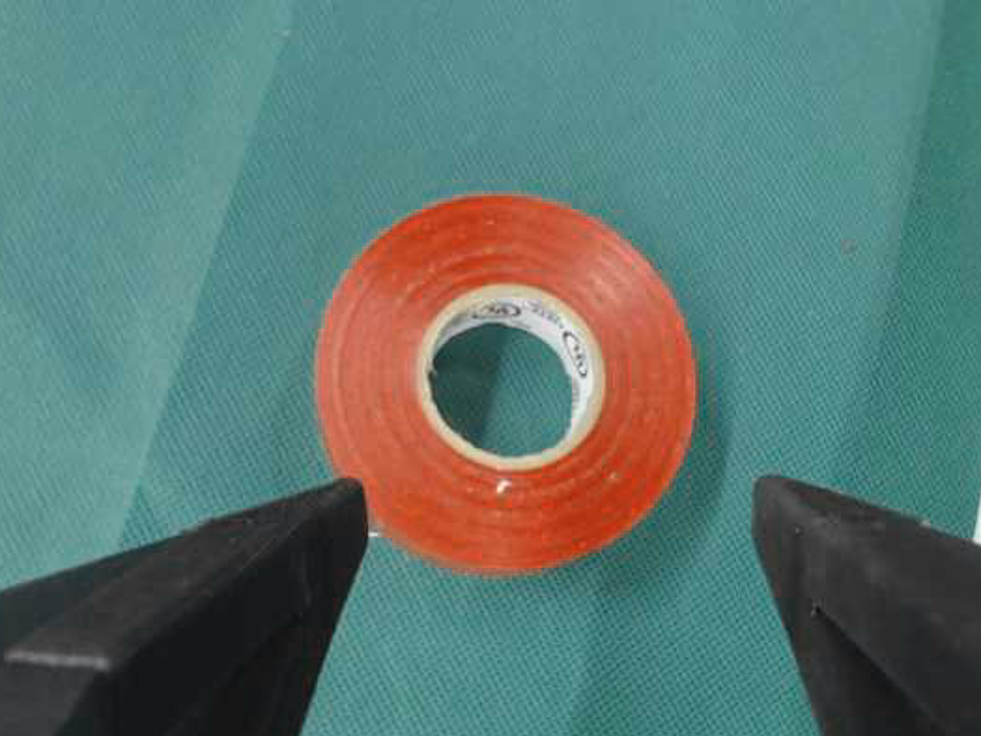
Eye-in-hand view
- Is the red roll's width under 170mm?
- yes
